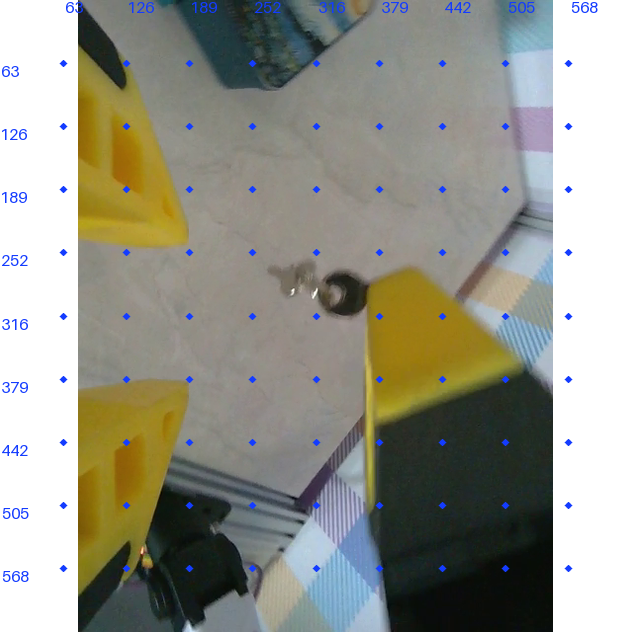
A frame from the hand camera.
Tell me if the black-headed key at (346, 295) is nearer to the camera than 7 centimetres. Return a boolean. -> False
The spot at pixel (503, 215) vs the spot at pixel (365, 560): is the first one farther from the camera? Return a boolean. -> True
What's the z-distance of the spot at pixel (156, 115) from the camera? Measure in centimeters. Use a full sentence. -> The spot at pixel (156, 115) has a depth from the camera of 31.5 centimetres.
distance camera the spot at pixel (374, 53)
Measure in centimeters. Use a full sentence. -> The scene depth at the spot at pixel (374, 53) is 41.9 centimetres.
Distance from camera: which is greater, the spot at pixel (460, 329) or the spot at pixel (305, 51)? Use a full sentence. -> Of the spot at pixel (460, 329) and the spot at pixel (305, 51), the one sitting further away is the spot at pixel (305, 51).
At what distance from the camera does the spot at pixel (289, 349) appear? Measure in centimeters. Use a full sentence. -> The range from the camera to the spot at pixel (289, 349) is 51.5 centimetres.
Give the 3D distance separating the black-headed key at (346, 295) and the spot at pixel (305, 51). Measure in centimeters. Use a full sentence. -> The black-headed key at (346, 295) and the spot at pixel (305, 51) are 26.9 centimetres apart.
